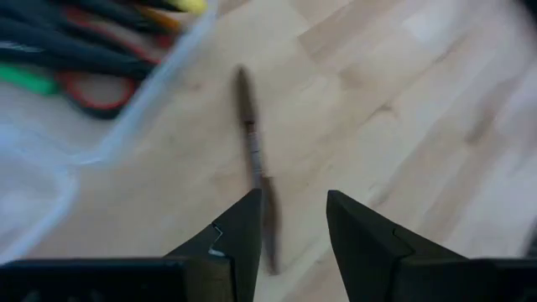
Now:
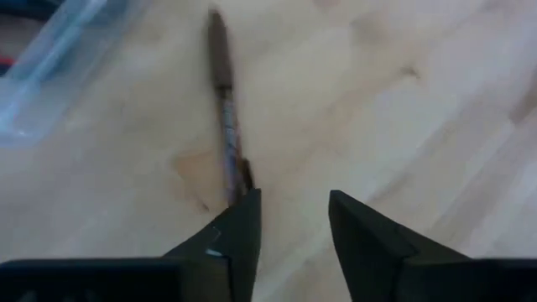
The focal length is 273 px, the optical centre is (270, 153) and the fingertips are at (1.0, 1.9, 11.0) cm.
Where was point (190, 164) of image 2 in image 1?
[226, 181]
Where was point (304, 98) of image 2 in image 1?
[308, 129]
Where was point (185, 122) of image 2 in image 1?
[220, 149]
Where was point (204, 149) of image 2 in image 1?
[236, 170]
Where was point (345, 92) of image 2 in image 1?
[338, 125]
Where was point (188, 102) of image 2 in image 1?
[222, 134]
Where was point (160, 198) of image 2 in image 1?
[203, 208]
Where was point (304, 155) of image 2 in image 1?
[311, 173]
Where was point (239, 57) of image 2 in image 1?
[260, 100]
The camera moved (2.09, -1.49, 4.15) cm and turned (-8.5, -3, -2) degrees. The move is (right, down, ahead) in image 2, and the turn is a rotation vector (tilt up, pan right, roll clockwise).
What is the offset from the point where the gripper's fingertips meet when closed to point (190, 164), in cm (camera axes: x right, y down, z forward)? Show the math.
Match in image 1: (226, 181)
Lens distortion: small
Without the rotation = (226, 181) rotated by (8.5, 3, 2) degrees = (240, 139)
Shift in x = 240 - 190 = 50 px
Pixels from centre = 240 - 270 = -30 px
Depth = (focal length · move right - pixels from centre · move ahead) / shift = (273 · 2.09 - (-30) · 4.15) / 50 = (570.57 - (-124.5)) / 50 = 695.07 / 50 = 13.9 cm
Right of the camera = (x - centre x) · depth / focal length = (190 - 270) · 13.9 / 273 = -4.1 cm
Down from the camera = (y - centre y) · depth / focal length = (164 - 153) · 13.9 / 273 = 0.6 cm
Offset = (right, down, depth) - fingertips = (-4.1, 0.6, 13.9) - (1.0, 1.9, 11.0) = (-5.1, -1.3, 2.9) cm
Would the fingertips close on that exact spot? no
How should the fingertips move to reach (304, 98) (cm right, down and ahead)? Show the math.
Match in image 1: (308, 129)
Lens distortion: small
Without the rotation = (308, 129) rotated by (8.5, 3, 2) degrees = (325, 89)
Shift in x = 325 - 304 = 21 px
Pixels from centre = 325 - 270 = 55 px
Depth = (focal length · move right - pixels from centre · move ahead) / shift = (273 · 2.09 - 55 · 4.15) / 21 = (570.57 - 228.25) / 21 = 342.32 / 21 = 16.3 cm
Right of the camera = (x - centre x) · depth / focal length = (304 - 270) · 16.3 / 273 = 2.0 cm
Down from the camera = (y - centre y) · depth / focal length = (98 - 153) · 16.3 / 273 = -3.3 cm
Offset = (right, down, depth) - fingertips = (2.0, -3.3, 16.3) - (1.0, 1.9, 11.0) = (1.0, -5.2, 5.3) cm
Would the fingertips close on that exact spot? no
